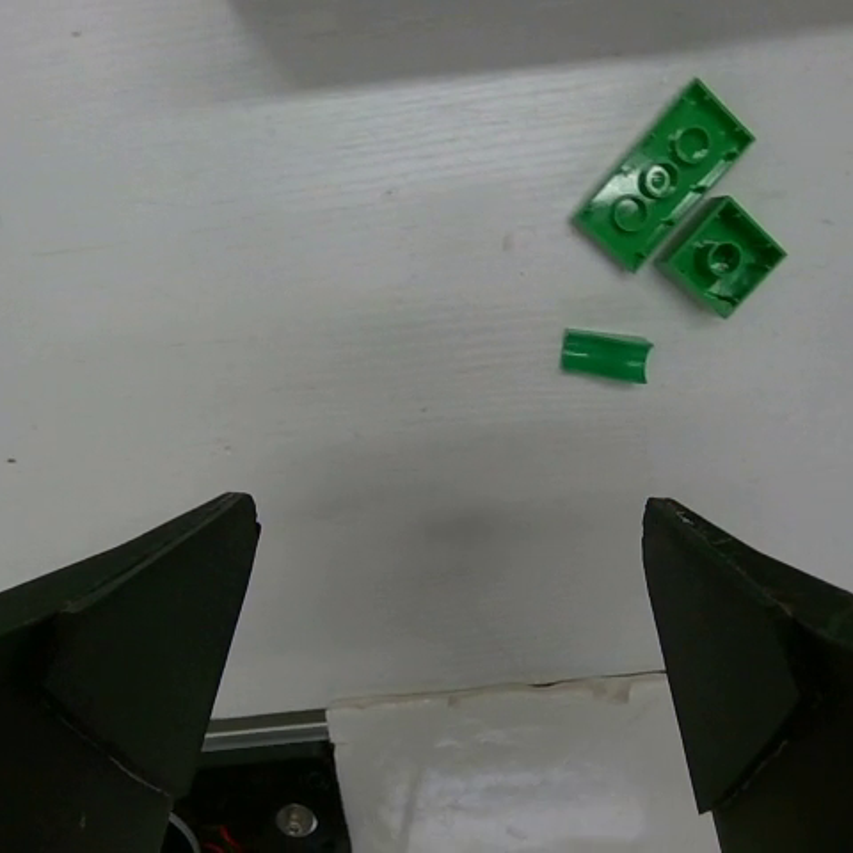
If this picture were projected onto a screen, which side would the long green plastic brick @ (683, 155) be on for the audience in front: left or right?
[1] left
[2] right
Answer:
2
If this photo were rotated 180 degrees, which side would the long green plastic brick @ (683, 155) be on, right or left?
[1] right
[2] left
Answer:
2
